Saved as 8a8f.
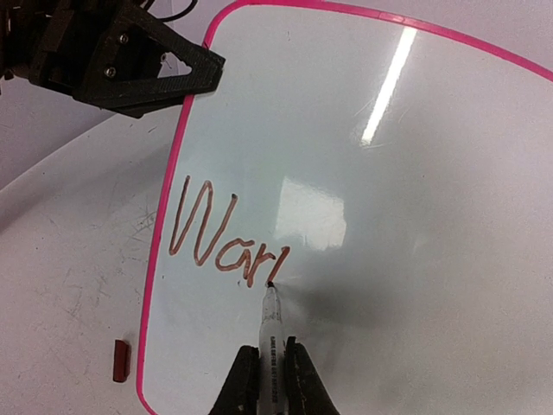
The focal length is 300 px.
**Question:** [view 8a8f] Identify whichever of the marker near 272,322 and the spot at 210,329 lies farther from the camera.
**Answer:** spot at 210,329

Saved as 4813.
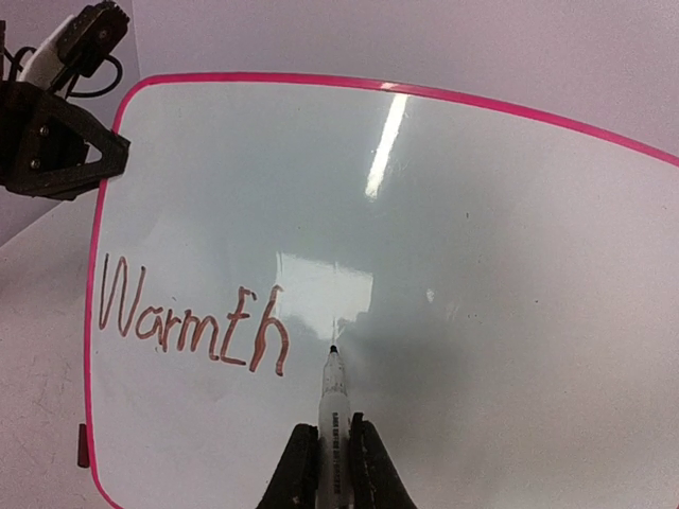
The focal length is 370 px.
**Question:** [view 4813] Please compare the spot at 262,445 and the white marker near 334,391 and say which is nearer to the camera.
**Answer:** white marker near 334,391

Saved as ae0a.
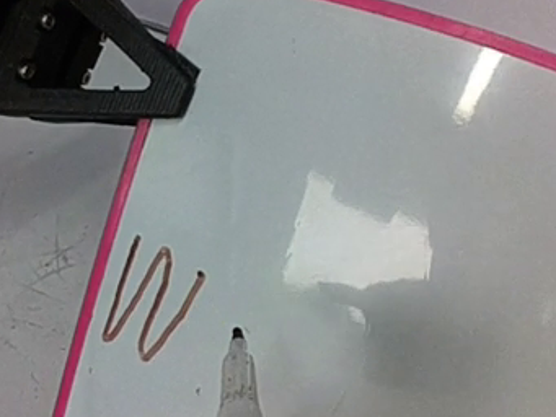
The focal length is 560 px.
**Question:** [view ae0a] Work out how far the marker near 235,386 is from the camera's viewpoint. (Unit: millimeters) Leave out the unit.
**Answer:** 117

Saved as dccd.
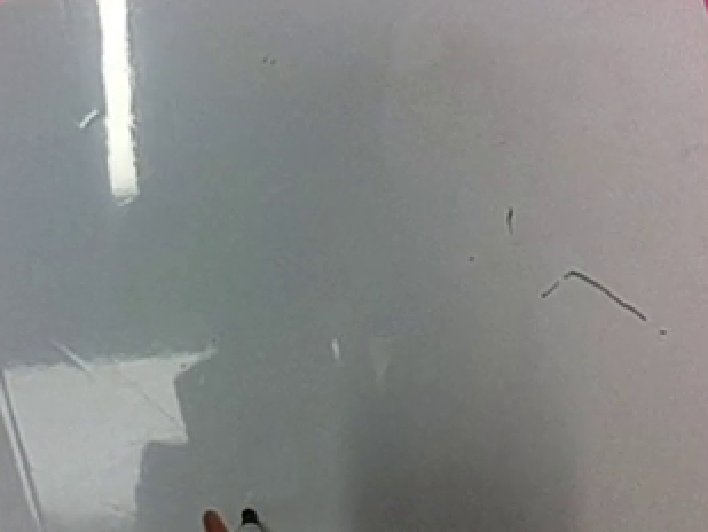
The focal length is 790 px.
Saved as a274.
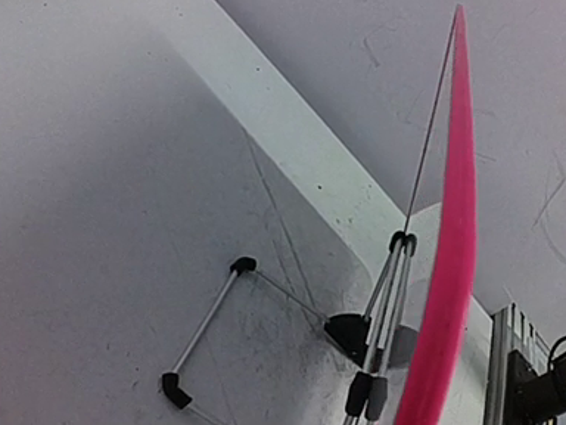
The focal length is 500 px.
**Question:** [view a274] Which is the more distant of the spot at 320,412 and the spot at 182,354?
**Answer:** spot at 320,412

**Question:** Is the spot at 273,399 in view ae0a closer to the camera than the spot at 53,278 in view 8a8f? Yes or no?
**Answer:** yes

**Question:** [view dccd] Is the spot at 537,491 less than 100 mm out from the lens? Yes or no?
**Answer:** no

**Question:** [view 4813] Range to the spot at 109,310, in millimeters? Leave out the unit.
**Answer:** 191

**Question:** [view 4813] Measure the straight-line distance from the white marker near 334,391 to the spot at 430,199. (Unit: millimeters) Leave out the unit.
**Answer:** 97

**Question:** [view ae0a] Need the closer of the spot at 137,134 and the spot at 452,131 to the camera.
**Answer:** spot at 452,131

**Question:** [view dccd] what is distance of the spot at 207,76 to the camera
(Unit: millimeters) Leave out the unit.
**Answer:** 146

